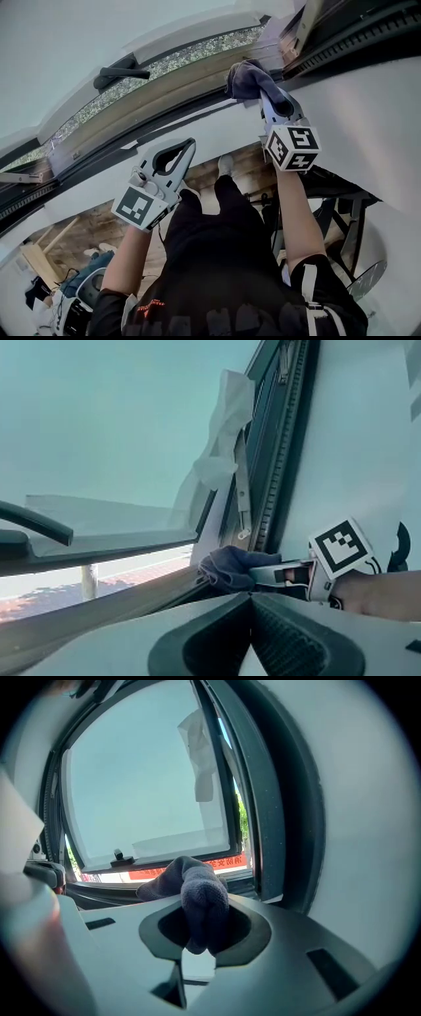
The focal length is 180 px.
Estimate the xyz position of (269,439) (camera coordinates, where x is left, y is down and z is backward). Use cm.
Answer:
(-13.1, -15.9, -37.7)

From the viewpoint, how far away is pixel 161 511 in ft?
1.230

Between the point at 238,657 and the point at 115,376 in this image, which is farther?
the point at 115,376

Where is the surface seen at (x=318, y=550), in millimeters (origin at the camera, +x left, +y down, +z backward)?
(-138, 56, -199)

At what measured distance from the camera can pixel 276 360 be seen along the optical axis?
0.370 m

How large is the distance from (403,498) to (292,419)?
31.0cm

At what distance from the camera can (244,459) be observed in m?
0.402

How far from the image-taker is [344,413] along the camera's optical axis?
0.324 m

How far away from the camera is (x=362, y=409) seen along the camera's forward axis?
29.8 cm

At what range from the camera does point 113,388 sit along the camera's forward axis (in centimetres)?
20.6

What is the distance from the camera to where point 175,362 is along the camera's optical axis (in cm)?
24.8

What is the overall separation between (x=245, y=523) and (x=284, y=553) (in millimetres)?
121

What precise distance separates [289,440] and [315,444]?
77 millimetres

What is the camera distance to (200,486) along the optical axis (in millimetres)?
425

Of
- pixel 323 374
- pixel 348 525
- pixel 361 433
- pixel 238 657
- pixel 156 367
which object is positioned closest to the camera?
pixel 238 657

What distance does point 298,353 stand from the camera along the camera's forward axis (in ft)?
1.129

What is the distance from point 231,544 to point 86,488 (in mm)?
322

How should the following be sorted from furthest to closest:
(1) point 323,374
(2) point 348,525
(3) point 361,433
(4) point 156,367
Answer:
(1) point 323,374 > (3) point 361,433 > (4) point 156,367 > (2) point 348,525

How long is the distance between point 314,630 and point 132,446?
0.999 feet

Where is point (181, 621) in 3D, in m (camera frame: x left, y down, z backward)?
(0.015, 0.053, -0.076)

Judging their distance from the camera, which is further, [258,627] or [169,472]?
[169,472]

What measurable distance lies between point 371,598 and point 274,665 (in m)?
0.188

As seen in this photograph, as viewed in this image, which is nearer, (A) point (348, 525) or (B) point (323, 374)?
(A) point (348, 525)
